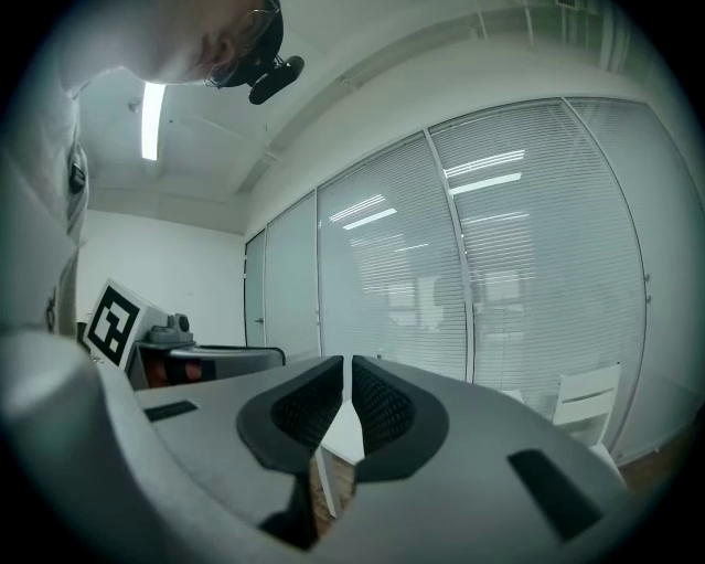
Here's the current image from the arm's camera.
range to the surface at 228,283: 101.5 inches
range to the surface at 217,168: 83.8 inches
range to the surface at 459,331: 29.8 inches
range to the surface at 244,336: 103.1 inches
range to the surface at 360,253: 45.9 inches
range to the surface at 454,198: 30.8 inches
